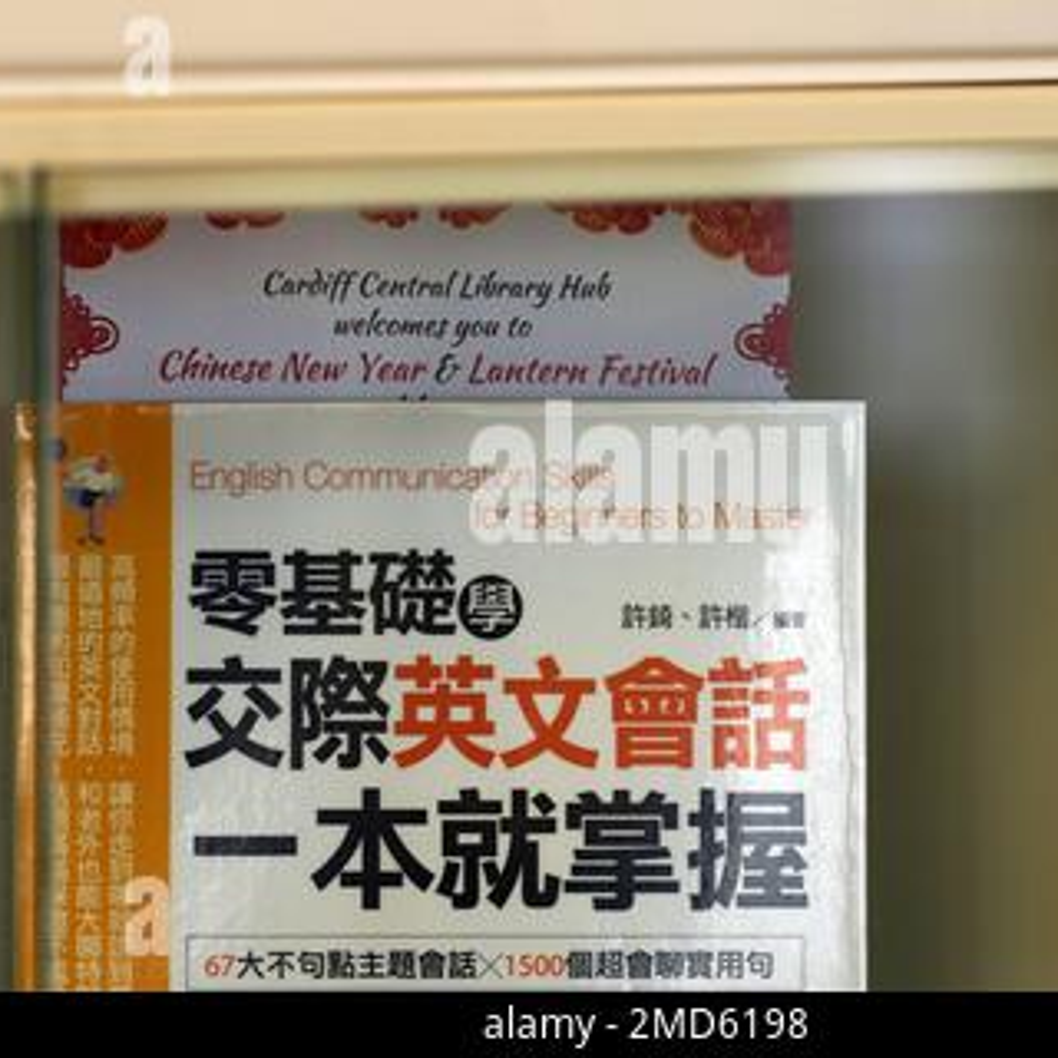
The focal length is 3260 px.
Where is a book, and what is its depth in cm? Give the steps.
Position in the image: (444, 692)
Opposite edges: (28, 699), (861, 692)
Size in the image = √((861 - 28)² + (699 - 692)²) = 833 px
True size ≈ 17.4 cm
Depth = focal length × true size / size in the image = 3260 × 17.4 / 833 = 68.1 cm
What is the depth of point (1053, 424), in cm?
71.5
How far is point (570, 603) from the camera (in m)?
0.678
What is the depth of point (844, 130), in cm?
63.3
